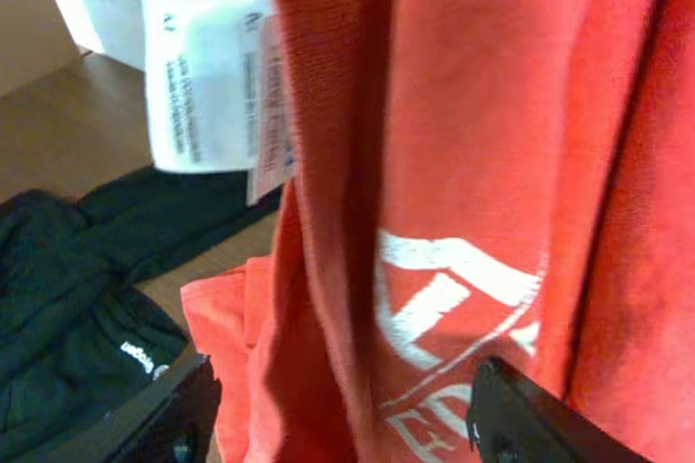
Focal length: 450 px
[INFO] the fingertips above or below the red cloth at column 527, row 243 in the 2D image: below
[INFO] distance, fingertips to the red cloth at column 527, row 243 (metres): 0.047
